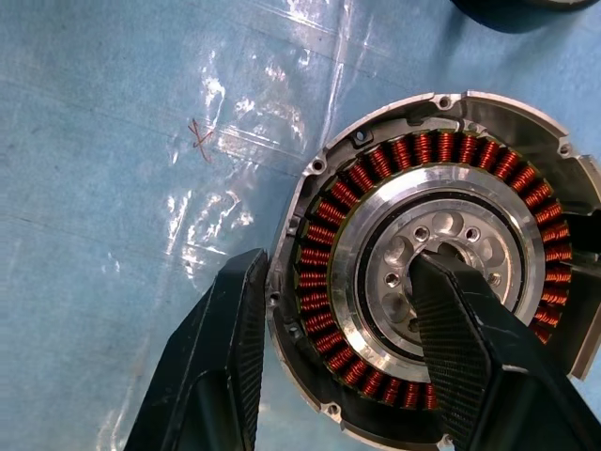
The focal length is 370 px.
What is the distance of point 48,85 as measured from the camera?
0.105 meters

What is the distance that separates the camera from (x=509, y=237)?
10.1cm

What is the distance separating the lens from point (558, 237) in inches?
4.11

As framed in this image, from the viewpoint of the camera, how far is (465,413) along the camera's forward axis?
69 mm

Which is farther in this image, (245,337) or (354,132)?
(354,132)

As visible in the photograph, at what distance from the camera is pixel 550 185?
0.104m

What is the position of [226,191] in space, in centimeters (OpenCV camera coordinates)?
(-2.2, -1.1, 11.5)

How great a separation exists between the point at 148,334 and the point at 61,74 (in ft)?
0.269

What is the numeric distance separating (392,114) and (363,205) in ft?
0.083

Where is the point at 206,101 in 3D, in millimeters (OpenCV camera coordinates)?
(-28, -38, 112)

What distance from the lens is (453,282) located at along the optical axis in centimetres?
7.7

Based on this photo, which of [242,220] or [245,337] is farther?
[242,220]

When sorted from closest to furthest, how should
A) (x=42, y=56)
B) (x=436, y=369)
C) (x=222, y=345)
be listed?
(x=222, y=345), (x=436, y=369), (x=42, y=56)

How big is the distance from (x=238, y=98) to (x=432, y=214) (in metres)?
0.066

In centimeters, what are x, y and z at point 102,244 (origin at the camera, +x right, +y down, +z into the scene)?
(-6.0, 0.5, 11.2)

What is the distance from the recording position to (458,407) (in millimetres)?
72

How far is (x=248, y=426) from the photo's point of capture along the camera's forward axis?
7.0 cm

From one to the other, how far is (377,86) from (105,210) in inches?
3.66

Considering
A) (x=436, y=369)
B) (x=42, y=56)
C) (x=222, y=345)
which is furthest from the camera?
(x=42, y=56)

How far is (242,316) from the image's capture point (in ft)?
0.232

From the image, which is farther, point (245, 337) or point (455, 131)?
point (455, 131)

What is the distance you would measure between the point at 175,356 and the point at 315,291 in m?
0.047

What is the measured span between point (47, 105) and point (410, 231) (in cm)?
11.0
